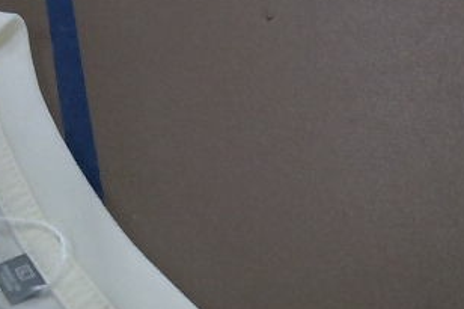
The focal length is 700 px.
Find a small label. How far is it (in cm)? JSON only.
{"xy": [23, 275], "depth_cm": 22.5}
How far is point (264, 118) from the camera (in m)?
0.235
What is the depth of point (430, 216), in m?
0.215
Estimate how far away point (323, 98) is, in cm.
23.5
